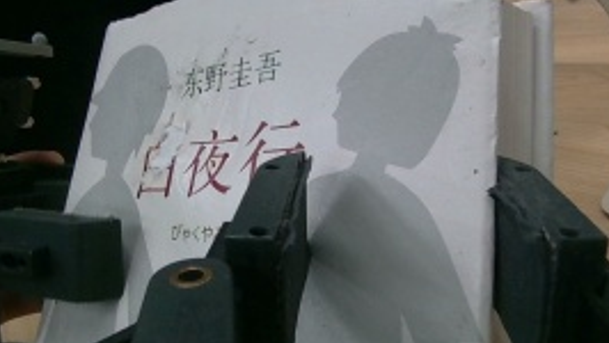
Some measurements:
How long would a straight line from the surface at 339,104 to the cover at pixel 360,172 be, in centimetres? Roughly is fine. ~2 cm
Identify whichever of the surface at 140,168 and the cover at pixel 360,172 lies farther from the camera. Looks like the surface at 140,168.
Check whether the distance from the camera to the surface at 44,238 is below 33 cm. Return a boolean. True
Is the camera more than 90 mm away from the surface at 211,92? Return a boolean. True
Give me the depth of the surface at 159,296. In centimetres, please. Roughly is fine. 7 cm.
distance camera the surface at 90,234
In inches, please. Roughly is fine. About 6 in.
